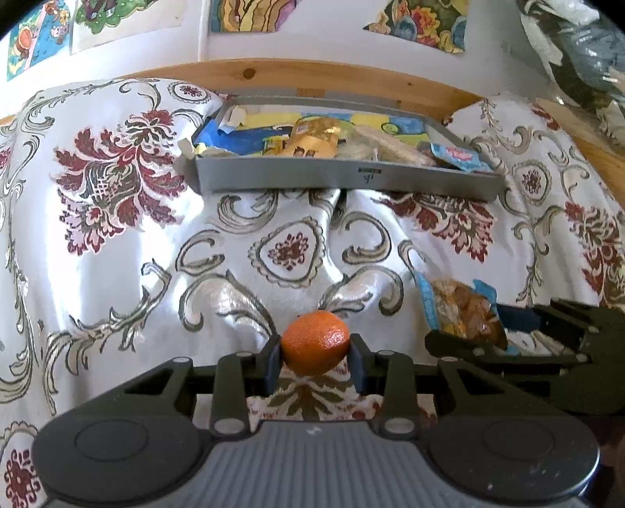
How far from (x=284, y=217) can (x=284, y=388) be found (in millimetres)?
157

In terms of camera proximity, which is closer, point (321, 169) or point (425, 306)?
point (425, 306)

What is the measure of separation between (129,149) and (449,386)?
324 mm

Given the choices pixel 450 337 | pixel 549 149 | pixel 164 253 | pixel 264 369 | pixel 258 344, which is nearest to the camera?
pixel 264 369

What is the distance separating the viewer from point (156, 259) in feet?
0.669

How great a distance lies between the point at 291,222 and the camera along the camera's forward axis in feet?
0.847

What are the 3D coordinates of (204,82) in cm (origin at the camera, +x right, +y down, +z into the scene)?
(-18.3, -31.4, 38.2)

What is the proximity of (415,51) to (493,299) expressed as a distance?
1.816 feet

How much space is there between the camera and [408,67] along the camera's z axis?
1.540 ft

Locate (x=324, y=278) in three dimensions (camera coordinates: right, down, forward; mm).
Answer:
(7, 6, 204)

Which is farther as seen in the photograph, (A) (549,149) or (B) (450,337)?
(A) (549,149)

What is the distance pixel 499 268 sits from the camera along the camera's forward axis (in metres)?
0.250

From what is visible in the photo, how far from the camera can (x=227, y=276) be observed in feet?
0.643

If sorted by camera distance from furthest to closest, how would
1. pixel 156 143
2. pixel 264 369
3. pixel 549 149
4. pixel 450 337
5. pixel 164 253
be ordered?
pixel 549 149 > pixel 156 143 > pixel 164 253 > pixel 450 337 > pixel 264 369

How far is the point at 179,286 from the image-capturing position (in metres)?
0.192

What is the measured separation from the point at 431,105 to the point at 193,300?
1.744 ft

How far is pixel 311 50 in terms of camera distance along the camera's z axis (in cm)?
43.3

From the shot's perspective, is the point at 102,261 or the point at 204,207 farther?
the point at 204,207

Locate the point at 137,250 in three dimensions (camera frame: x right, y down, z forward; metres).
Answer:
(-0.139, -0.016, 0.196)

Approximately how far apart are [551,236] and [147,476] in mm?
400

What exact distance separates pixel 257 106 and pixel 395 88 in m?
0.250

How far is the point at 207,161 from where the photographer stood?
0.246 m

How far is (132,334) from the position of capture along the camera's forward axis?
0.164 metres
